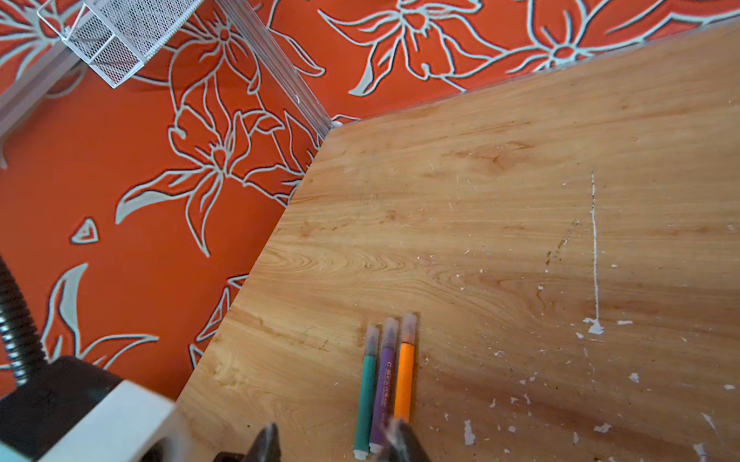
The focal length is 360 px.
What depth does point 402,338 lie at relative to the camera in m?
0.417

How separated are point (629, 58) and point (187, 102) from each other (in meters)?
0.679

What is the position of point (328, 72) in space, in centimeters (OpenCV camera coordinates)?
(-9.1, -31.3, 76.7)

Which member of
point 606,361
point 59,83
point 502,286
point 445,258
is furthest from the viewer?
point 59,83

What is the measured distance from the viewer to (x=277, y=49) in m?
0.761

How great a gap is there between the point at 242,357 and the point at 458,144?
460 mm

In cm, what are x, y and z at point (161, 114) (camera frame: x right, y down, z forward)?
(-36.9, -19.3, 60.8)

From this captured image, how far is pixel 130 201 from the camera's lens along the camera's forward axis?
57.2 centimetres

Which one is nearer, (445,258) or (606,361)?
(606,361)

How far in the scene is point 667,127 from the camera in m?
0.409

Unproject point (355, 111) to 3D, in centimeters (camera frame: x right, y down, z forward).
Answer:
(-3.6, -25.2, 82.1)

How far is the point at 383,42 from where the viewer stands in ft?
2.185

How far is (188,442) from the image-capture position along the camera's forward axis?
0.106 m

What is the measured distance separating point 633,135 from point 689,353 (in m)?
0.230

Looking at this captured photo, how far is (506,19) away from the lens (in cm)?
55.9

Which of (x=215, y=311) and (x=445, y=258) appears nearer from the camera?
(x=445, y=258)

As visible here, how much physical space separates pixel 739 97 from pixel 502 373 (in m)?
0.339

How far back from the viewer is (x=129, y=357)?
57.0cm

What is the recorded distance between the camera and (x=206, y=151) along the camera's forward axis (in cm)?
67.1

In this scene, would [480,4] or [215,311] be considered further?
[215,311]

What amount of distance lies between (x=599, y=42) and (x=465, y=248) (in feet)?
1.121

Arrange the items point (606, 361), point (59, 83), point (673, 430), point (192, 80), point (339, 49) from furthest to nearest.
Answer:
1. point (339, 49)
2. point (192, 80)
3. point (59, 83)
4. point (606, 361)
5. point (673, 430)

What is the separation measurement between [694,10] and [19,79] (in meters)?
0.858
